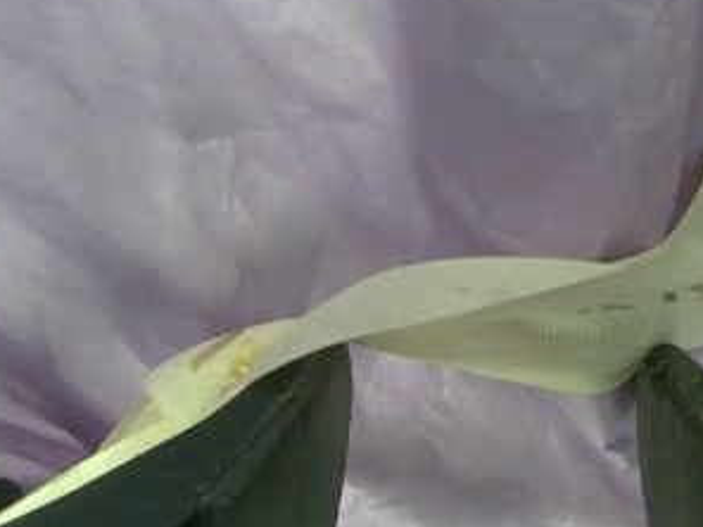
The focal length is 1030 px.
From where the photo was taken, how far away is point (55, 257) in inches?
7.48

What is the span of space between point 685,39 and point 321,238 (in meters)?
0.068

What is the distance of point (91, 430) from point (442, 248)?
0.078m

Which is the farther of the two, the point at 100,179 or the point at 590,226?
the point at 100,179

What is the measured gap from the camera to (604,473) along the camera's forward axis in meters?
0.181

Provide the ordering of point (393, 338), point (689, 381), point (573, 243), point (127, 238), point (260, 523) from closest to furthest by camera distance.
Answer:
point (260, 523)
point (689, 381)
point (393, 338)
point (573, 243)
point (127, 238)

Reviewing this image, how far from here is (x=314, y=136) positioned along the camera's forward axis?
16.9cm

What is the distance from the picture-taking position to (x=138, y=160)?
180 millimetres

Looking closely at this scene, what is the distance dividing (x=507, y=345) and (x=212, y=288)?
0.207ft

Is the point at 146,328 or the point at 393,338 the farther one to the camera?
the point at 146,328

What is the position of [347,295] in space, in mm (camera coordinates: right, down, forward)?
(0, 4, 143)

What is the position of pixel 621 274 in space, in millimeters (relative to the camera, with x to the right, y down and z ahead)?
(37, 1, 137)

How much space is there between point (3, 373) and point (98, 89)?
6.0 centimetres

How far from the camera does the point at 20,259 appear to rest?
0.191 meters

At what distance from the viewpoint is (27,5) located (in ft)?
0.568

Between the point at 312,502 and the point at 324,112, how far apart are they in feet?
0.222

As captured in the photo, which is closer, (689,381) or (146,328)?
(689,381)

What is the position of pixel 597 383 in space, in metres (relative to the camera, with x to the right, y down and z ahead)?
(0.037, 0.018, 0.150)

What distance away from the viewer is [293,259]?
17.9 centimetres

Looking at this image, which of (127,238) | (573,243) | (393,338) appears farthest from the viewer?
(127,238)

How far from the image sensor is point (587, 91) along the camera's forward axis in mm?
150

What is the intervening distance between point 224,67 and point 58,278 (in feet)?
0.169

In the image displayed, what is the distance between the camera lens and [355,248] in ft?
0.576
